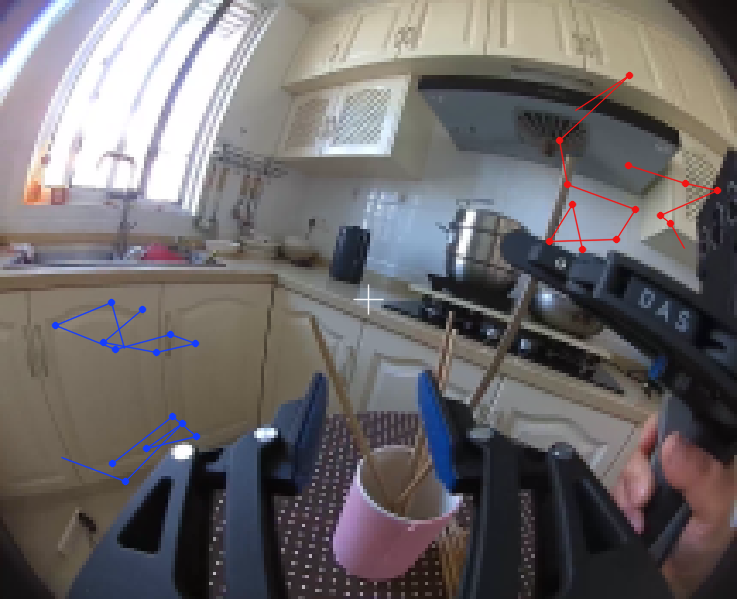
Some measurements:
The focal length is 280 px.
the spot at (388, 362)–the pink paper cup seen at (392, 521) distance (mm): 626
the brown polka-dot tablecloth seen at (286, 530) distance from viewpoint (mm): 192
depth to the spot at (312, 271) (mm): 1287
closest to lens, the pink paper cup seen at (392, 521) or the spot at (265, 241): pink paper cup seen at (392, 521)
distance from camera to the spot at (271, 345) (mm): 1026
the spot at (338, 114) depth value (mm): 1123
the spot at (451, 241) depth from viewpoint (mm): 867
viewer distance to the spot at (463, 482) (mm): 63
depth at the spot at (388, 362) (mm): 763
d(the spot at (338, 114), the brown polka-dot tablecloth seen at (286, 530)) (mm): 1468
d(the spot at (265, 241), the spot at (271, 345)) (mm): 576
